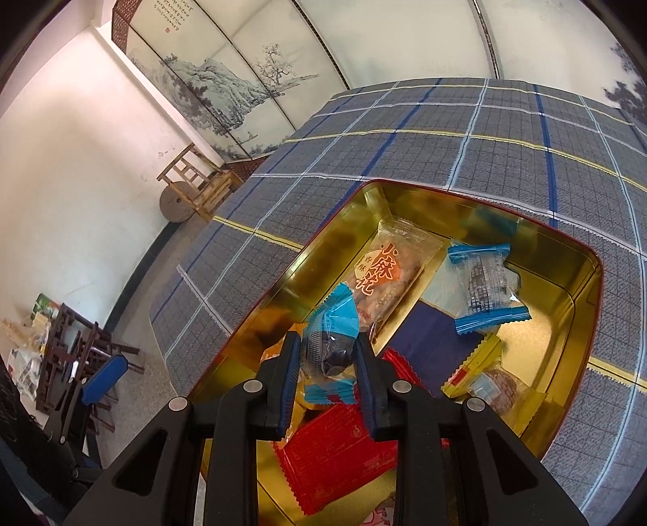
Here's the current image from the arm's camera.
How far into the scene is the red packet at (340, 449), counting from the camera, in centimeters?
11.0
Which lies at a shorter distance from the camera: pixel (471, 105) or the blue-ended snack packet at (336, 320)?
blue-ended snack packet at (336, 320)
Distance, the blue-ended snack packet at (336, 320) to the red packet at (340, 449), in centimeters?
7.3
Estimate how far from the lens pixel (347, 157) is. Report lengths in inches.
12.2
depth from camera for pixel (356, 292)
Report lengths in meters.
0.165
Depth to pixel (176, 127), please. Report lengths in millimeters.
2121
